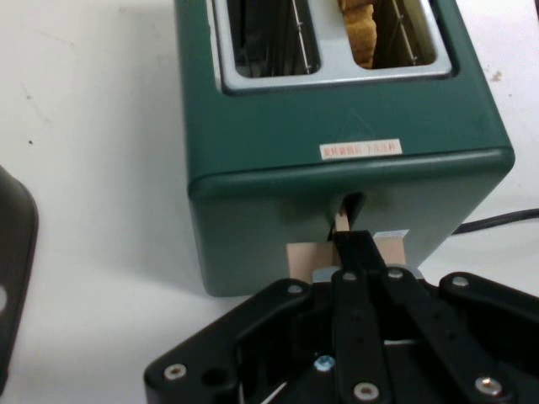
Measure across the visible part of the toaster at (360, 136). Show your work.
Actual size ≈ 12.4 cm
Endpoints: (186, 149), (503, 127)
Size in pixels = √((503 - 186)² + (149 - 127)²) = 318 px
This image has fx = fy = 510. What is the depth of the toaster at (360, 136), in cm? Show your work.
Distance from the camera = focal length × actual size / size in pixels = 510 × 12.4 / 318 = 19.9 cm
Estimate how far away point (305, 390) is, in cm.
10.4
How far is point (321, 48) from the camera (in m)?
0.212
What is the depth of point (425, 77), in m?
0.209
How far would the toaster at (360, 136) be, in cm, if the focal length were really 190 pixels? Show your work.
Distance from the camera = focal length × actual size / size in pixels = 190 × 12.4 / 318 = 7.4 cm
